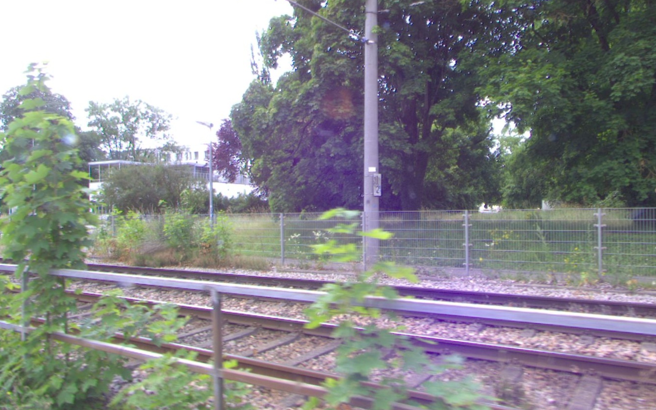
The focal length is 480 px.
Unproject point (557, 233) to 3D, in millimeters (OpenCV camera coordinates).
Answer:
(6445, 767, 13091)

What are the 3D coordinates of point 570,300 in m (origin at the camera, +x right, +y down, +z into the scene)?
(3.60, 1.35, 6.87)

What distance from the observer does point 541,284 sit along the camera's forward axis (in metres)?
8.94

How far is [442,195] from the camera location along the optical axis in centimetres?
3838

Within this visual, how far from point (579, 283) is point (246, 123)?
11.5 meters

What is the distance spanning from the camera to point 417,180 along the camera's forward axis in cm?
2041

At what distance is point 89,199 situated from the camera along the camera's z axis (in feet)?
12.4

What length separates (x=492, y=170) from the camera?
1853 inches

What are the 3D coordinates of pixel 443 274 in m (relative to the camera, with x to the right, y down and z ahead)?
(2.52, 1.45, 10.34)

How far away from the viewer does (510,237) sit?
527 inches

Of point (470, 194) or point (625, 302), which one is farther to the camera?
point (470, 194)

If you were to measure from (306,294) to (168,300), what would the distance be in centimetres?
248

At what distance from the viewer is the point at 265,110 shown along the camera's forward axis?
1612 cm

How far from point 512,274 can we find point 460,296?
8.08ft

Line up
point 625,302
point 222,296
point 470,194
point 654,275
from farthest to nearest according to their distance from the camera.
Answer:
point 470,194 > point 654,275 > point 222,296 > point 625,302

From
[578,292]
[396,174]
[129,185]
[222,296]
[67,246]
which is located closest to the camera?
[67,246]

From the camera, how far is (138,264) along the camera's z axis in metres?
14.6

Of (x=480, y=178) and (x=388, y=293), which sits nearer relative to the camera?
(x=388, y=293)

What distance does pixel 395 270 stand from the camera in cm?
1100

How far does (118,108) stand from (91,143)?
28.8ft

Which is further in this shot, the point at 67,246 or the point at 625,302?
the point at 625,302

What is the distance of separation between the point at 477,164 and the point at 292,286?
40.0 metres

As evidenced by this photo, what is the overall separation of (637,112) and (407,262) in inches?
284
